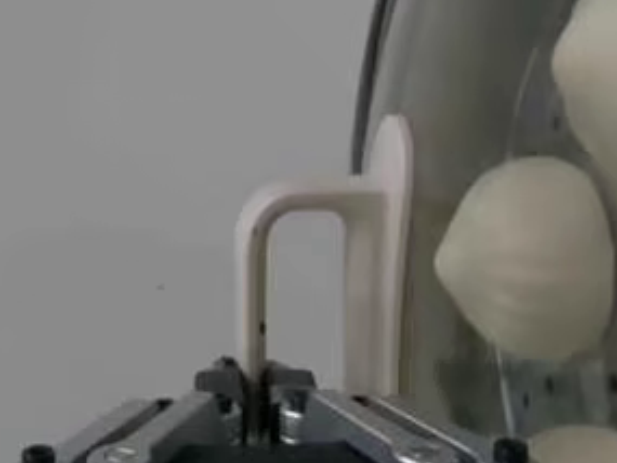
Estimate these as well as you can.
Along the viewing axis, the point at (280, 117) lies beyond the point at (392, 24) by 21.5 cm.
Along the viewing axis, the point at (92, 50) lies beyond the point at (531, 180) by 21.1 cm.
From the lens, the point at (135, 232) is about 51.1 cm away.
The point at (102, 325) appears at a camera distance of 52.4 cm.
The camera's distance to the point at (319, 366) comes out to 55.3 cm.
